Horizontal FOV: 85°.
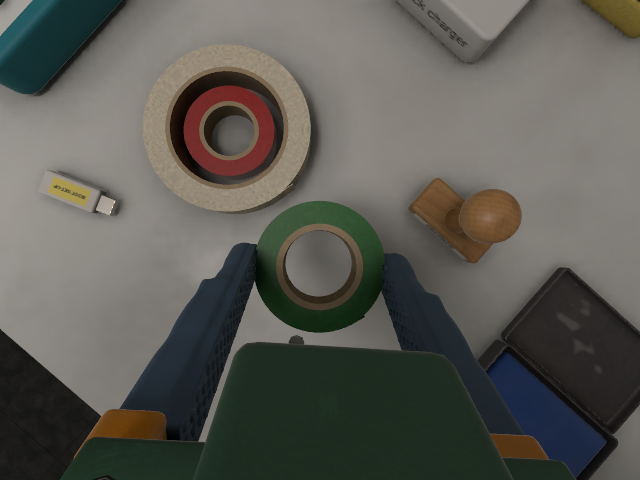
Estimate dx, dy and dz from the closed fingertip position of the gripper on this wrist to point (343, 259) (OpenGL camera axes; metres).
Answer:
(0.018, -0.003, -0.091)

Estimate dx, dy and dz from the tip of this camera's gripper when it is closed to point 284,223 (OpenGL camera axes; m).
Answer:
(-0.016, 0.019, 0.007)

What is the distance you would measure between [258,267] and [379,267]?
0.186 ft

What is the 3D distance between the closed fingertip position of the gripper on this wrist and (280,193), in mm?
83

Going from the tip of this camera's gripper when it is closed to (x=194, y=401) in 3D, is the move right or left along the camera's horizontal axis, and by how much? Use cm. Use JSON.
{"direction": "left", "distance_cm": 2.9}

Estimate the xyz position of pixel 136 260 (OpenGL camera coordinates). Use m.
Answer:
(-0.136, -0.015, -0.256)

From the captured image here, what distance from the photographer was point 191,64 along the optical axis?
0.232 metres

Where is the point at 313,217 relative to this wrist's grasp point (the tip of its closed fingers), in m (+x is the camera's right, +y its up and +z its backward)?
(-0.003, 0.022, 0.006)

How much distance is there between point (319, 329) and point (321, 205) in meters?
0.058

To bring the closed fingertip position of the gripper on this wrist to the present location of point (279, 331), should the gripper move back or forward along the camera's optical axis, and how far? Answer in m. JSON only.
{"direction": "forward", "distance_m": 0.090}

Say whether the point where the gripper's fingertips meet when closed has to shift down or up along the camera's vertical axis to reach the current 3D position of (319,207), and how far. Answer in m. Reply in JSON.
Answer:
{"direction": "up", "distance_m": 0.027}

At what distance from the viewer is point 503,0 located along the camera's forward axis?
22.6 centimetres

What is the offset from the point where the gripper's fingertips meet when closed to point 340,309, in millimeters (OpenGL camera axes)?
(10, -21, 5)

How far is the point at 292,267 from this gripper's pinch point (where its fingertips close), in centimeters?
9.3

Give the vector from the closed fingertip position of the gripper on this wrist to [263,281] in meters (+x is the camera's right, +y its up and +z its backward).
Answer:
(-0.026, -0.008, 0.006)

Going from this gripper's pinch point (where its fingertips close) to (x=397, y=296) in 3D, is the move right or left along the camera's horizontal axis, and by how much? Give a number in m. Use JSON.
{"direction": "right", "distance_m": 0.030}

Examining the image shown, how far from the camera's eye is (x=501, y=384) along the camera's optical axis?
9.78 inches

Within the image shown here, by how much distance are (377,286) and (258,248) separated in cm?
5.9

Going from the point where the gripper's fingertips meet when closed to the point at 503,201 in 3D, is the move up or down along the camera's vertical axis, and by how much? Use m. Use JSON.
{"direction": "up", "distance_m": 0.032}

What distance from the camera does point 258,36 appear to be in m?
0.257
